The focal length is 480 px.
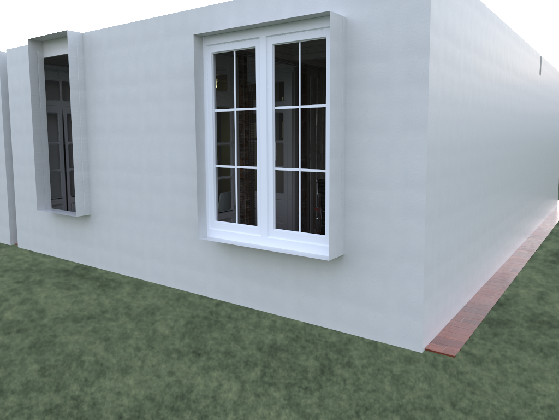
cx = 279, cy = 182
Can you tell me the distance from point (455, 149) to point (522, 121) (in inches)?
130

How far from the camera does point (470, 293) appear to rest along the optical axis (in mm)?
5008

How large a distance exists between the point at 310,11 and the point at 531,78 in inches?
192

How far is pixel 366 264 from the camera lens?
4.06 meters

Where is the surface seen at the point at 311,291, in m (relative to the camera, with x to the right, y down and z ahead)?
(0.29, 0.99, 4.40)

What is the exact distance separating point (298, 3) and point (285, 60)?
274 cm

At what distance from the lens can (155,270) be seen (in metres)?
5.66

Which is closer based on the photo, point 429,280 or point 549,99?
point 429,280

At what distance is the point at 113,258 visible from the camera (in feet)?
20.1

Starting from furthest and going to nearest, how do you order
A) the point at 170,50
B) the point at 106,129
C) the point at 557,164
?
the point at 557,164 > the point at 106,129 > the point at 170,50

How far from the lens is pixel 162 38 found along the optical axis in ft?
17.3

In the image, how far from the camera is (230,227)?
4760mm

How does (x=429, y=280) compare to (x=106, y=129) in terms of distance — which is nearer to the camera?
(x=429, y=280)

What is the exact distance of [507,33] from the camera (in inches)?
229

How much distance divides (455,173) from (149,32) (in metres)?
3.57

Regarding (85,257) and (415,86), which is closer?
(415,86)

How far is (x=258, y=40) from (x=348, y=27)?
0.85m

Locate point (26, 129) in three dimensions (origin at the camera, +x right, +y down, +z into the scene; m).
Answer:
(-3.72, -0.79, 7.10)

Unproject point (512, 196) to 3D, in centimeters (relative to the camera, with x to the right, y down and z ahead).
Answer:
(319, 18, 662)

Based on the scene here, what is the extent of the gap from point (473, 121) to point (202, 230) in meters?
2.88

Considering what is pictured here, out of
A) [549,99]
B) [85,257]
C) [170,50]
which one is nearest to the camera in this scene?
[170,50]

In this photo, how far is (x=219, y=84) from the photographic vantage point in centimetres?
1234

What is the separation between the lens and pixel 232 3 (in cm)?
466
